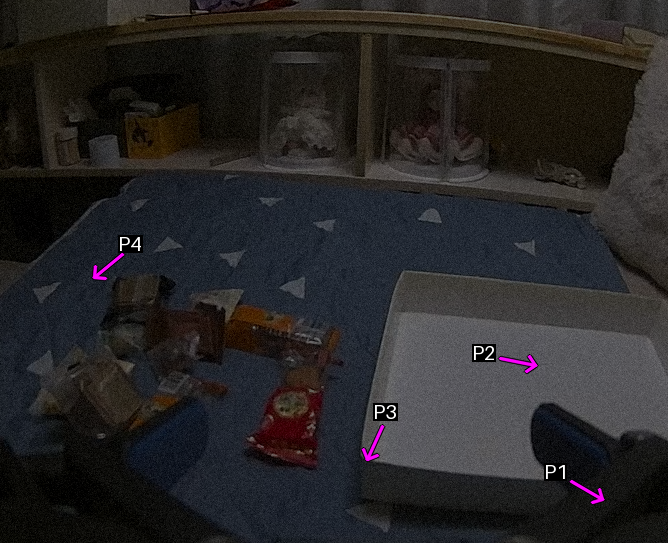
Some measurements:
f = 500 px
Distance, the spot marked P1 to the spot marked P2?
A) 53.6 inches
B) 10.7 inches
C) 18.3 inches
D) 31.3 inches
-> C)
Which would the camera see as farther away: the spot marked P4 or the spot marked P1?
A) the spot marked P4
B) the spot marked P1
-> A)
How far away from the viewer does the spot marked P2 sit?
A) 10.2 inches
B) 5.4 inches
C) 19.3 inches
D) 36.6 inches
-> C)
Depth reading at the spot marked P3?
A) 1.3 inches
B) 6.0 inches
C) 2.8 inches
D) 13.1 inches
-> D)
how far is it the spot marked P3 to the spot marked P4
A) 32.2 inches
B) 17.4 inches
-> B)
